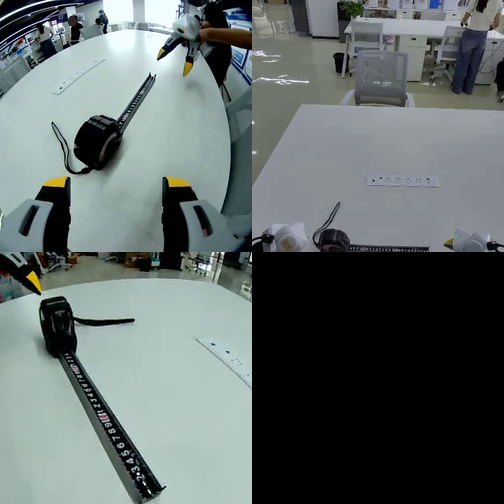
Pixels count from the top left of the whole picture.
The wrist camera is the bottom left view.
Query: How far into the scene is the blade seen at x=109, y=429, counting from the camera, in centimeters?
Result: 21.6 centimeters
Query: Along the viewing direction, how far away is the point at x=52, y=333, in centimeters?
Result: 30.1 centimeters
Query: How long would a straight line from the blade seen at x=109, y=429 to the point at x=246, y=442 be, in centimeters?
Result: 17.7 centimeters
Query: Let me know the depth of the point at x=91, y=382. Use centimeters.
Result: 27.2 centimeters
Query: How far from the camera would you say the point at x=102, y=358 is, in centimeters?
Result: 32.6 centimeters
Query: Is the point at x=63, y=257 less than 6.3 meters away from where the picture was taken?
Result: Yes
